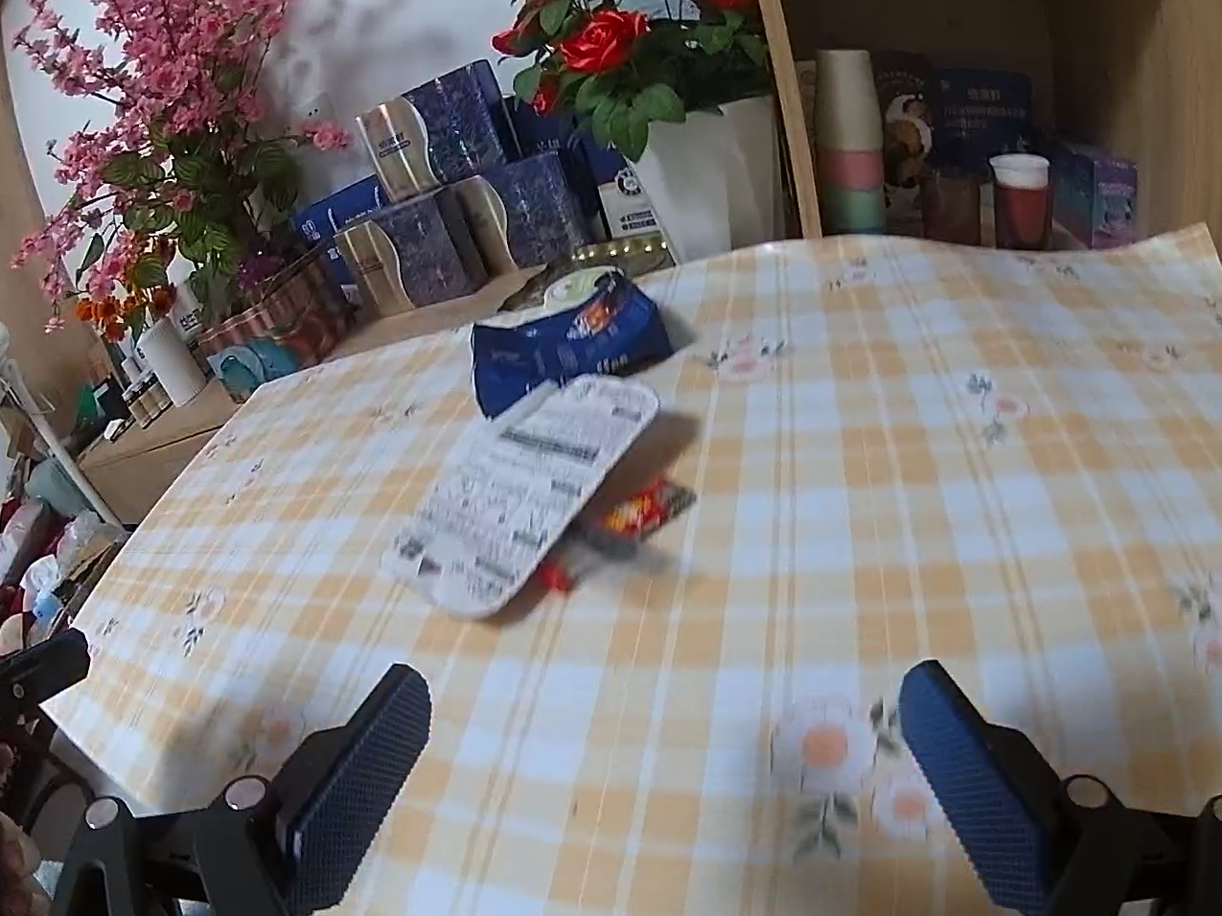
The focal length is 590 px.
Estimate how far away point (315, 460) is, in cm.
46.1
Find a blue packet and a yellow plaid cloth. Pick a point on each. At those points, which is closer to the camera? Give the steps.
Blue packet: at (615, 332), depth ≈ 43.0 cm
Yellow plaid cloth: at (1068, 478), depth ≈ 25.7 cm
Compare the depths: 25.7 < 43.0
Answer: yellow plaid cloth
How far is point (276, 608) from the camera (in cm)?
32.2
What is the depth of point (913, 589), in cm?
23.6
